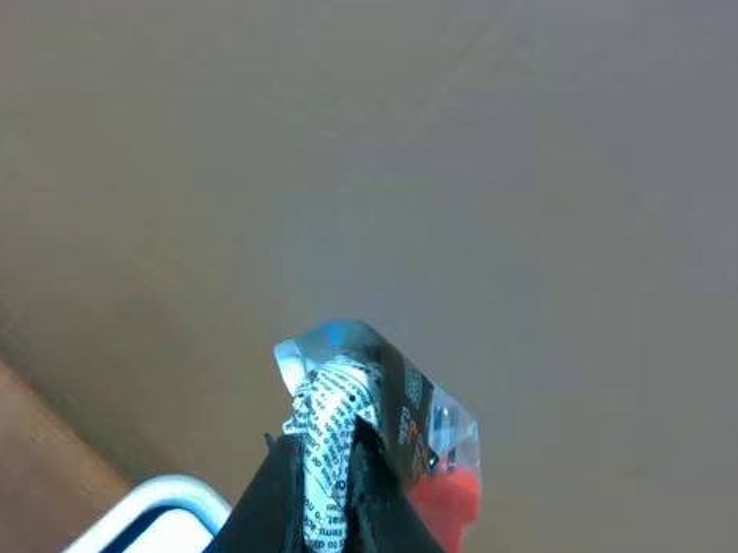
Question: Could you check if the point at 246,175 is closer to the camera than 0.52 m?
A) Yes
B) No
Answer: A) Yes

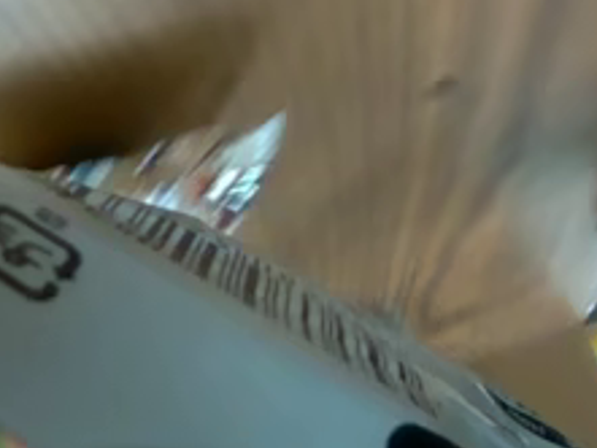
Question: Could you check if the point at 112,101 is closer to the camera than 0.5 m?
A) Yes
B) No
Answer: A) Yes

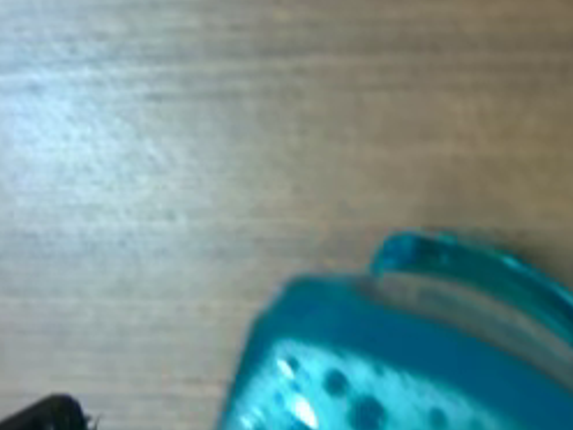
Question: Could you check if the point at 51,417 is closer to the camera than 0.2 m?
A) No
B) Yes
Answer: B) Yes

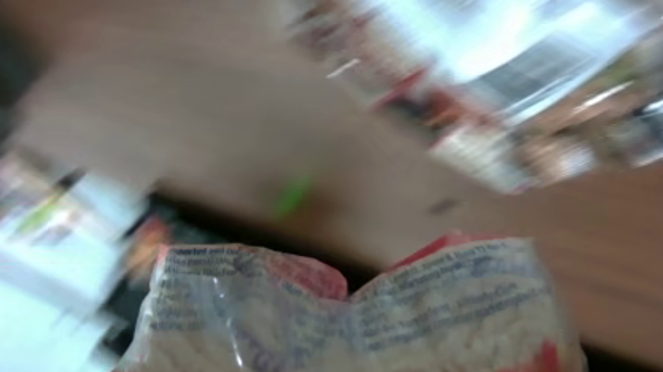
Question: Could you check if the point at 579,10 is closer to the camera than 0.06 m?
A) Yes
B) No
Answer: B) No

